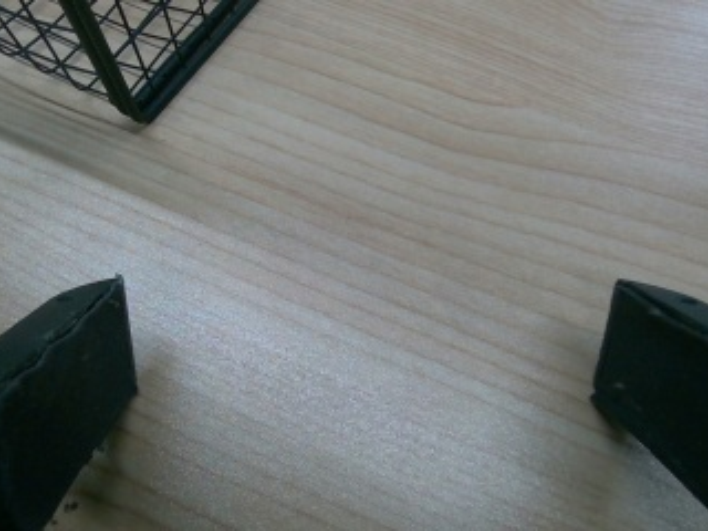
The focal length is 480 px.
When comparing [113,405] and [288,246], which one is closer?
[113,405]

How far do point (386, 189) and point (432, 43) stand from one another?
0.180ft

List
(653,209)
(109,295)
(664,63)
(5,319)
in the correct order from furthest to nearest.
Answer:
(664,63), (653,209), (5,319), (109,295)

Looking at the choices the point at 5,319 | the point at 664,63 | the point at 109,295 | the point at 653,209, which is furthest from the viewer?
the point at 664,63

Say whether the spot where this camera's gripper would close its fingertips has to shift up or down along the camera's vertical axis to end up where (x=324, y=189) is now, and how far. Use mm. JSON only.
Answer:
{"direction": "up", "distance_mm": 25}

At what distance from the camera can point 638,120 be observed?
0.13 meters

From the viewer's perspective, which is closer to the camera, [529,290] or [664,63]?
[529,290]

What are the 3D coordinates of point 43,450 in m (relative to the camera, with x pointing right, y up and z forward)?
(-0.040, -0.024, 0.059)

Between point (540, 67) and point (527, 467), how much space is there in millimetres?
108

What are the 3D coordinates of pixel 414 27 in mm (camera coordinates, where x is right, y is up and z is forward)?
(18, 72, 146)

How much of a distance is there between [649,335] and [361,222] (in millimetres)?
62

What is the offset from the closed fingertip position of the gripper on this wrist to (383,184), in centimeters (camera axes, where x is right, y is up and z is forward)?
(0.6, 2.6, 0.7)

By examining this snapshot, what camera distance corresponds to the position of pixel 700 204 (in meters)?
0.12

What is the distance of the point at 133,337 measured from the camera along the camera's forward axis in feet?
0.33

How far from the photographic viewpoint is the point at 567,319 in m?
0.11

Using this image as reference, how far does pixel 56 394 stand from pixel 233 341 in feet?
0.13

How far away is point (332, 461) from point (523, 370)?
4.3 centimetres

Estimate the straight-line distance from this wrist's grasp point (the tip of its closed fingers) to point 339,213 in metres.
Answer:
0.02

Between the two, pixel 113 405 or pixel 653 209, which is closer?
pixel 113 405

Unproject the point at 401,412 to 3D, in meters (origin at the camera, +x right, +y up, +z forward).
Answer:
(0.009, -0.029, 0.095)

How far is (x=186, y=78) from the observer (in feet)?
0.43

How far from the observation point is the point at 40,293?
102 millimetres

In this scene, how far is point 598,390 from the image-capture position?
9.7cm

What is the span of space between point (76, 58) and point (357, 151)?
88 millimetres

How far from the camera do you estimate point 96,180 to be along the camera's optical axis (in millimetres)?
116

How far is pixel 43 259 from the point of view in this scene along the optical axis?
0.346ft

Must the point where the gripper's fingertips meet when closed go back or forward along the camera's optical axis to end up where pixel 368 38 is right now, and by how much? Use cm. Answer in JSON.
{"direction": "forward", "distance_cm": 3.0}
